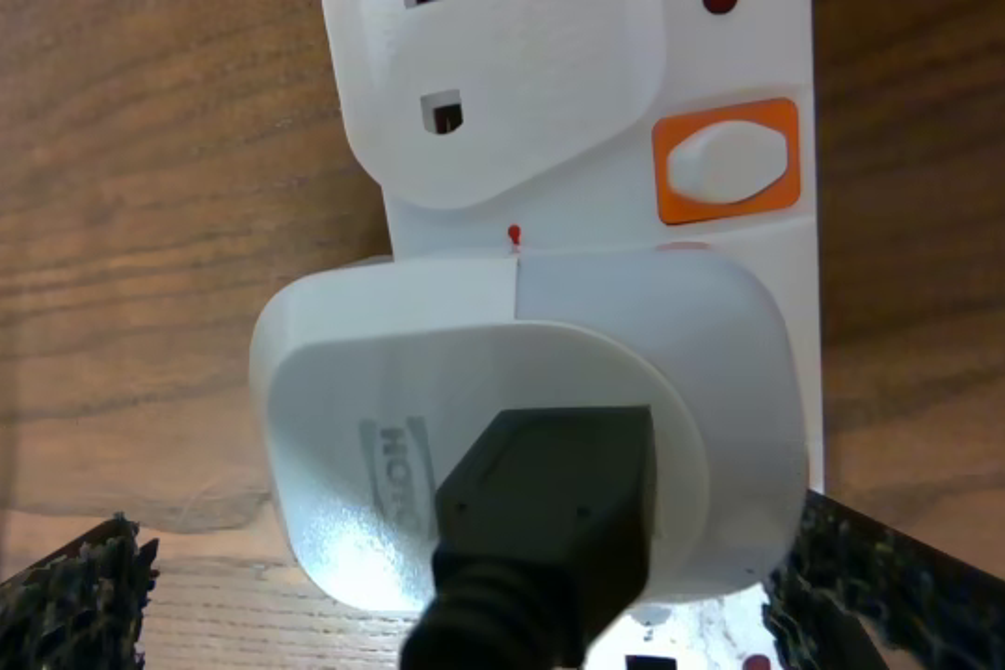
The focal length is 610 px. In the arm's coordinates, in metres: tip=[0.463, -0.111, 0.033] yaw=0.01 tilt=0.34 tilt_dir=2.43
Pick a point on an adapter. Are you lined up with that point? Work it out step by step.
Adapter: pixel (389, 389)
Where the gripper would land: (421, 553)
Offset right in the picture ≈ 0.002 m
Offset up in the picture ≈ 0.033 m
Picture right, in the arm's axes = (cos(yaw), sin(yaw)) = (cos(0.01), sin(0.01)) = (1.000, 0.010)
Picture up, in the arm's axes = (-sin(yaw), cos(yaw)) = (-0.010, 1.000)
Move = offset right · picture right + offset up · picture up = 0.002 · (1.000, 0.010) + 0.033 · (-0.010, 1.000) = (0.002, 0.033) m
Goal = tip + move = (0.463, -0.111) + (0.002, 0.033) = (0.465, -0.078) m
Distance to move = √(0.002² + 0.033²) = 0.033 m
Lined up (within 0.02 m)? 0.033 ≥ 0.02, so no
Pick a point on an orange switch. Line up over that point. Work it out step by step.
Orange switch: pixel (732, 162)
Where the gripper would land: (421, 553)
Offset right in the picture ≈ 0.043 m
Offset up in the picture ≈ 0.061 m
Picture right, in the arm's axes = (cos(yaw), sin(yaw)) = (cos(0.01), sin(0.01)) = (1.000, 0.010)
Picture up, in the arm's axes = (-sin(yaw), cos(yaw)) = (-0.010, 1.000)
Move = offset right · picture right + offset up · picture up = 0.043 · (1.000, 0.010) + 0.061 · (-0.010, 1.000) = (0.042, 0.061) m
Goal = tip + move = (0.463, -0.111) + (0.042, 0.061) = (0.505, -0.050) m
Distance to move = √(0.042² + 0.061²) = 0.074 m
Lined up before the move (within 0.02 m)? 0.074 ≥ 0.02, so no
